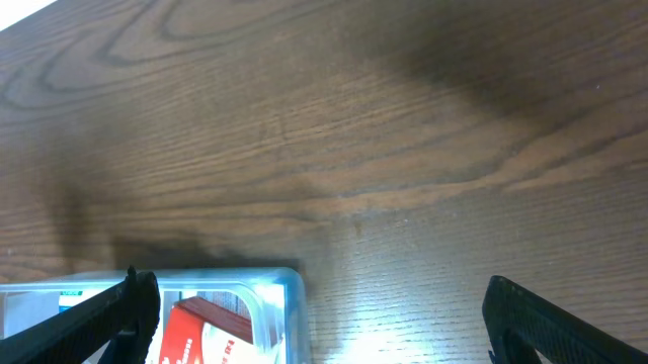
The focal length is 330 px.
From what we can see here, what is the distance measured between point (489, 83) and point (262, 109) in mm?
197

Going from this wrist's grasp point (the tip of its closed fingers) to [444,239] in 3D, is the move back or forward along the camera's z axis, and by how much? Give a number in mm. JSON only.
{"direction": "forward", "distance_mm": 161}

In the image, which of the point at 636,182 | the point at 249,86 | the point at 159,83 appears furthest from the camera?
the point at 159,83

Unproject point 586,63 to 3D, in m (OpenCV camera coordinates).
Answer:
(0.189, -0.084, 0.231)

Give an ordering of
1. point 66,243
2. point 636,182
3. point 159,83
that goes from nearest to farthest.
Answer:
1. point 636,182
2. point 159,83
3. point 66,243

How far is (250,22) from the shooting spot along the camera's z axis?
326 mm

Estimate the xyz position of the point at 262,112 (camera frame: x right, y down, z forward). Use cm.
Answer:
(-5.6, -6.5, 31.5)

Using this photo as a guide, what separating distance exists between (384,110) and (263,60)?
0.130 metres

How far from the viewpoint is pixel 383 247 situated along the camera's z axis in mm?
271

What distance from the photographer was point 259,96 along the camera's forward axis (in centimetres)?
31.8

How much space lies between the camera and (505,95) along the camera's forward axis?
0.810ft

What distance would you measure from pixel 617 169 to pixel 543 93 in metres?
0.071

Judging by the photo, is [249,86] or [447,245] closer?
[447,245]

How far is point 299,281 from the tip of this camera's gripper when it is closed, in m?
0.204

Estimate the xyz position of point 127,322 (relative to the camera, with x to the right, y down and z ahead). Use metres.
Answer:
(-0.048, 0.035, 0.081)

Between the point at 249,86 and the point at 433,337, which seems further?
the point at 249,86

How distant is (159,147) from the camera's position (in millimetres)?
355

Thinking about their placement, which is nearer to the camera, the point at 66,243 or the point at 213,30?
the point at 213,30

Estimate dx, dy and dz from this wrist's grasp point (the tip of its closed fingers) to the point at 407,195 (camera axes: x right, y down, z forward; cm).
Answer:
(7.0, -2.3, 17.2)

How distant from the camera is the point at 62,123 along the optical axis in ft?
1.343

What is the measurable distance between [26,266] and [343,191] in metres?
0.427

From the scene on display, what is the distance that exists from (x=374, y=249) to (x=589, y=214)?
154 mm

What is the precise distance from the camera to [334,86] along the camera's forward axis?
29.3 cm

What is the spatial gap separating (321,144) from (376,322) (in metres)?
0.157

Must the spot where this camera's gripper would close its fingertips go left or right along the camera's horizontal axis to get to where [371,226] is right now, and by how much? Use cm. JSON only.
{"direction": "right", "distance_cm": 4.2}

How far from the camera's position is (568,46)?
0.772 feet

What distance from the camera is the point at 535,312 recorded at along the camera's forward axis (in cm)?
7.4
